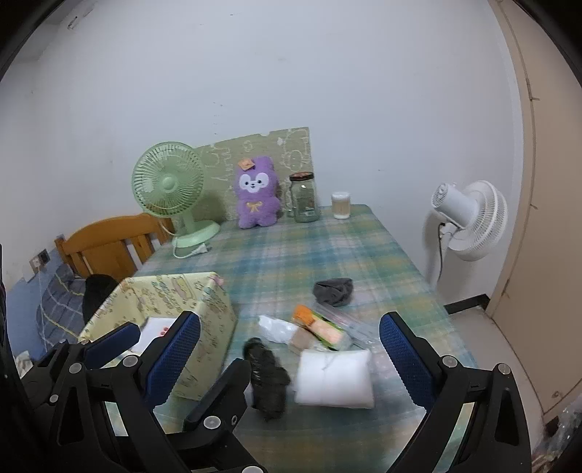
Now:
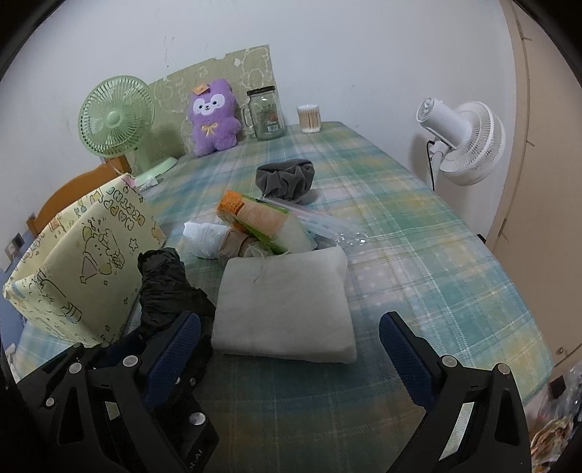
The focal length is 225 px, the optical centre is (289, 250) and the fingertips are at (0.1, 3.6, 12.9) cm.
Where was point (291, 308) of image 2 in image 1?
[342, 383]
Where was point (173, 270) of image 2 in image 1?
[270, 358]
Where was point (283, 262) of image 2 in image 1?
[337, 358]
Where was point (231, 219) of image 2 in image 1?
[301, 324]
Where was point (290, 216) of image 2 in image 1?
[343, 331]
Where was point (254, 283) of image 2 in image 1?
[322, 369]
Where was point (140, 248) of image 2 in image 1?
[226, 331]
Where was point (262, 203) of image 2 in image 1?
[326, 322]
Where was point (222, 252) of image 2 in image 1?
[291, 342]
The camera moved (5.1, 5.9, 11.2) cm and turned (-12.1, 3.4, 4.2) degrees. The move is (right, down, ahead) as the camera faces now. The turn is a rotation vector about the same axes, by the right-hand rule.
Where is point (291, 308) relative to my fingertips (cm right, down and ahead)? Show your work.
Same point in image 1: (342, 383)
Lens distortion: too large to triangulate
Depth ≈ 11.9 cm
Right of the camera = (x - centre x) * depth / focal length = (291 - 289) * 11.9 / 225 = 0.1 cm
Down from the camera = (y - centre y) * depth / focal length = (308 - 250) * 11.9 / 225 = 3.1 cm
From the fingertips = (right, down, depth) - fingertips = (0.1, 3.1, 11.9) - (0.1, 3.6, 12.9) = (0.0, -0.5, -1.0) cm
If I closed now, would that point be between the fingertips? yes
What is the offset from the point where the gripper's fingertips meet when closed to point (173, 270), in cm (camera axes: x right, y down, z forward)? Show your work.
Same point in image 1: (270, 358)
Lens distortion: too large to triangulate
Depth ≈ 14.1 cm
Right of the camera ≈ -8.1 cm
Down from the camera ≈ 1.4 cm
From the fingertips = (right, down, depth) - fingertips = (-8.1, 1.4, 14.1) - (0.1, 3.6, 12.9) = (-8.2, -2.2, 1.2) cm
If I closed now, would that point be between the fingertips? no
